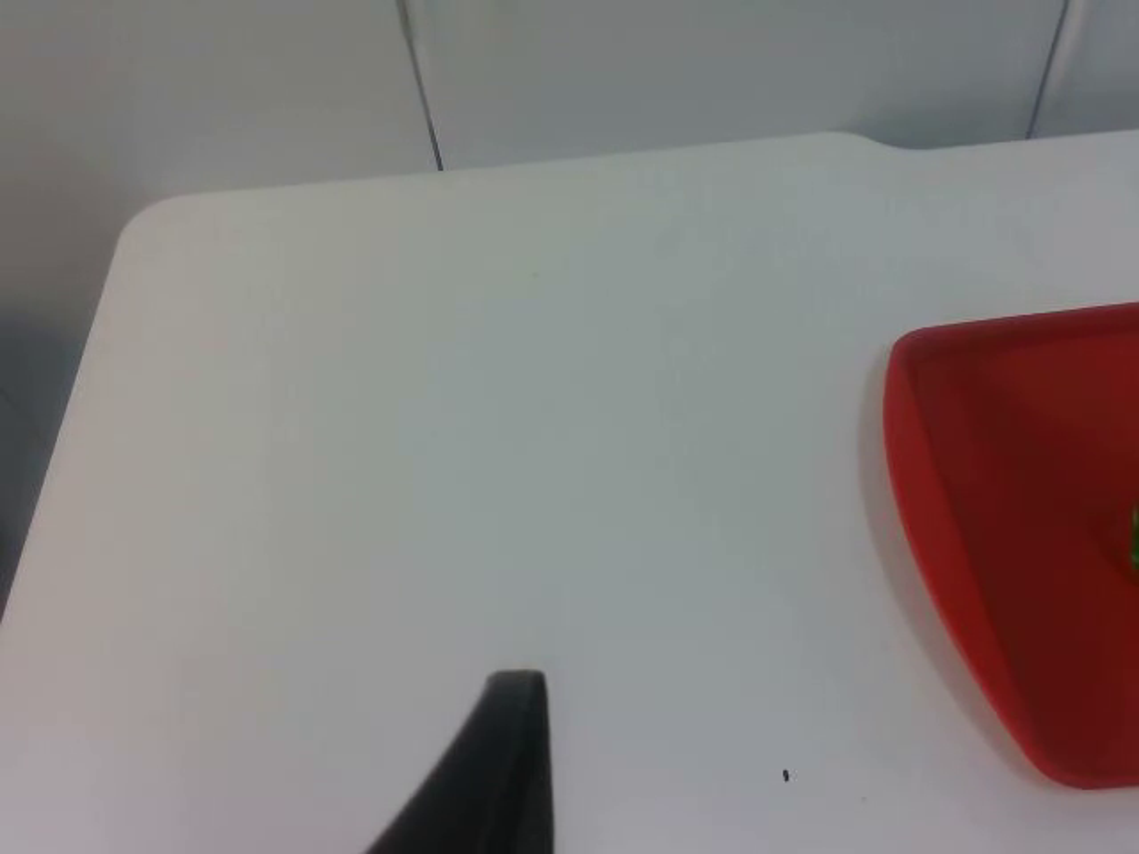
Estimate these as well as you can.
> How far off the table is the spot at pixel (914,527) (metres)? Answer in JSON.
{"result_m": 0.018}
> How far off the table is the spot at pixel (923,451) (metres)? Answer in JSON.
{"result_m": 0.024}
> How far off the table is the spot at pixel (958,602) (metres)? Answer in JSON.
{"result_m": 0.020}
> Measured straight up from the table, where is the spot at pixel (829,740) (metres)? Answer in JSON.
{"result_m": 0.000}
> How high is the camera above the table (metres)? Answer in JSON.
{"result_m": 0.462}
